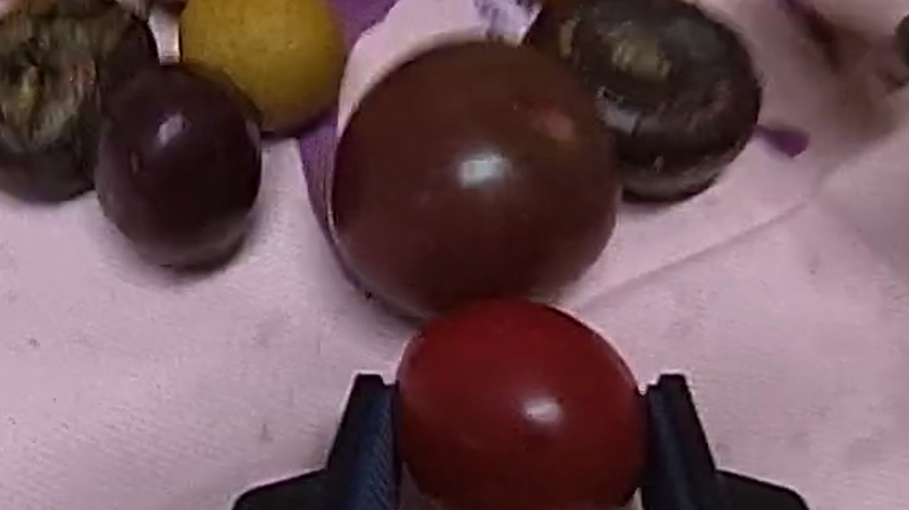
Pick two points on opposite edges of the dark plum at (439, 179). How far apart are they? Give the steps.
Real span ≈ 4.0 cm
Edge pixels: (325, 201), (613, 146)
Span in pixels = √((613 - 325)² + (201 - 146)²) = 293 px
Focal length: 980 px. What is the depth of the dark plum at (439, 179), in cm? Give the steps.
Depth = focal length · real span / span in pixels = 980 · 4.0 / 293 = 13.4 cm
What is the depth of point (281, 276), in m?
0.145
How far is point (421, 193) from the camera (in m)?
0.122
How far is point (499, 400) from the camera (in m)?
0.104
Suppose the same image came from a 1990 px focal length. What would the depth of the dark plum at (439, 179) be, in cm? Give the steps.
Depth = focal length · real span / span in pixels = 1990 · 4.0 / 293 = 27.2 cm
